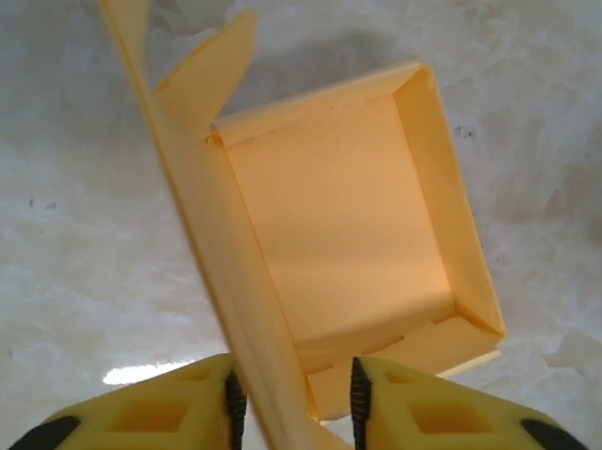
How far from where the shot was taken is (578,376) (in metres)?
0.273

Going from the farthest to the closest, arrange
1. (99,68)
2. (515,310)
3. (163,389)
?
(515,310) → (99,68) → (163,389)

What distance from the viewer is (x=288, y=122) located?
0.223m

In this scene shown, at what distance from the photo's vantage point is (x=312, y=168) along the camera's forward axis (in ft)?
0.762

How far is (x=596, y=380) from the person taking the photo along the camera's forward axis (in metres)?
0.276

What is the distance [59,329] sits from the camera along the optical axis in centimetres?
22.0

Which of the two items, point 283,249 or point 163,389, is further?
point 283,249

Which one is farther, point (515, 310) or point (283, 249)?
point (515, 310)

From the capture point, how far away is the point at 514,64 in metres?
0.247

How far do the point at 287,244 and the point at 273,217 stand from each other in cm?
1.7

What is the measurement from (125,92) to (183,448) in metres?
0.202

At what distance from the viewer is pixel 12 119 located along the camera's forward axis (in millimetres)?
207

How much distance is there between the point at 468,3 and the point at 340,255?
0.163 m

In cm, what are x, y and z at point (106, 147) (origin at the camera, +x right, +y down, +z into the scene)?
(-10.1, -4.0, 21.6)

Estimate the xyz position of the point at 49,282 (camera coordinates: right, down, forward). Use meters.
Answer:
(-0.132, 0.030, 0.217)

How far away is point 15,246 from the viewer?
0.213 meters

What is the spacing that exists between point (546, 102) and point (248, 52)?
180 millimetres

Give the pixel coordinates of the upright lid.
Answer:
(201,199)
